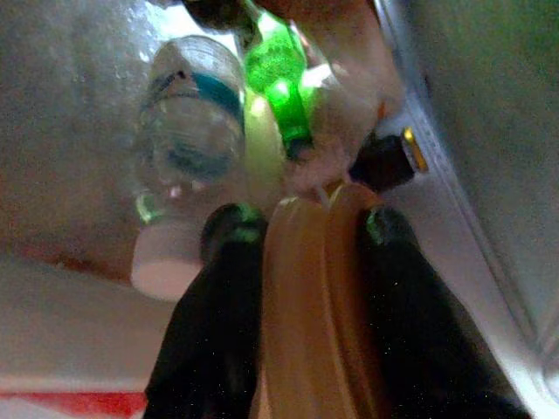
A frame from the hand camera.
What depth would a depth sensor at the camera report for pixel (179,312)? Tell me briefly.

Approximately 6.7 centimeters.

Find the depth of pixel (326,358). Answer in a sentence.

That's 6.6 centimeters.

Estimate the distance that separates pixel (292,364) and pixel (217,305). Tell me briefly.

Straight line: 1.9 centimeters.

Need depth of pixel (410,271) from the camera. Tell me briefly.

About 7.0 centimeters.

